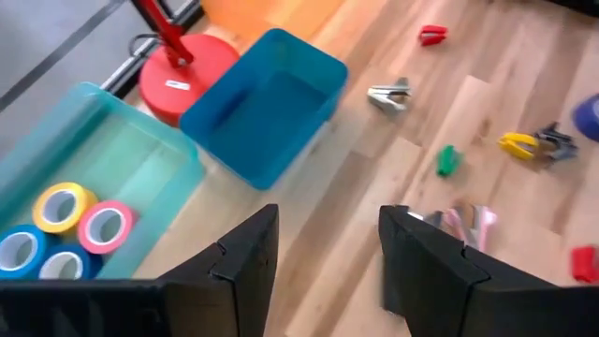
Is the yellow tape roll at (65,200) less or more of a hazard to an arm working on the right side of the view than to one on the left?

Less.

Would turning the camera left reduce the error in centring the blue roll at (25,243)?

Yes.

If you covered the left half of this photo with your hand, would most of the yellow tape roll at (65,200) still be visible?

No.

